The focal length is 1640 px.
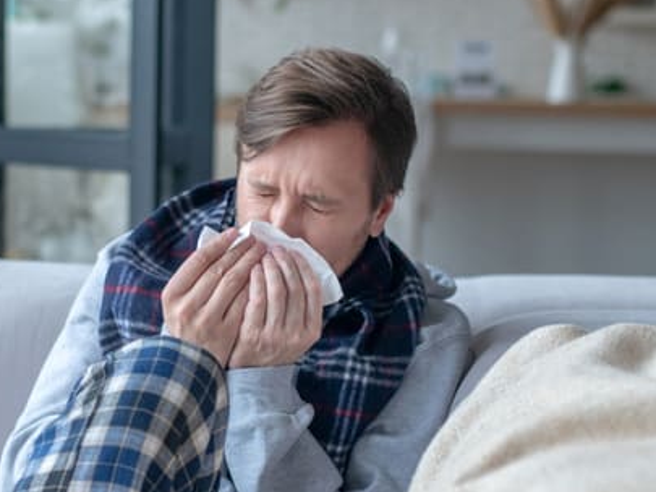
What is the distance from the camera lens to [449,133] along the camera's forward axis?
5673mm

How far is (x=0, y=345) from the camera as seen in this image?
1921mm

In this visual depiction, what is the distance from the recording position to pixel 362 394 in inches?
67.5

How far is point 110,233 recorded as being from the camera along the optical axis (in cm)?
327

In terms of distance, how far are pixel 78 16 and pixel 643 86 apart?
516 cm

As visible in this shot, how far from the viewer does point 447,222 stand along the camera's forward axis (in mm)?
6359

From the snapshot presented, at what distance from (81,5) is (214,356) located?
1.86m

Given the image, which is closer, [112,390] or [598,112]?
[112,390]

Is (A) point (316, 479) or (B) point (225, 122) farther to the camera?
(B) point (225, 122)

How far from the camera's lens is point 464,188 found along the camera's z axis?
6.33 meters

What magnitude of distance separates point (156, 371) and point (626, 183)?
4915 millimetres

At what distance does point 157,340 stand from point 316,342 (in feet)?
0.75

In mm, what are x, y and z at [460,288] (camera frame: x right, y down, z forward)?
(161, 53, 2034)

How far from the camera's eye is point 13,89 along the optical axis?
3.31m

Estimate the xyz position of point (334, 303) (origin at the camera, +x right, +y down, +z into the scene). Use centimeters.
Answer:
(1, 6, 172)

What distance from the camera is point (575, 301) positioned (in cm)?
196

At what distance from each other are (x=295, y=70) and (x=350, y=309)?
0.86 feet

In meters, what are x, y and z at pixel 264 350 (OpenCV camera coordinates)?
(-0.06, 0.10, 1.59)

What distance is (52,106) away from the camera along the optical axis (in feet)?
10.8

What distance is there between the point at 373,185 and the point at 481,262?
4.73m
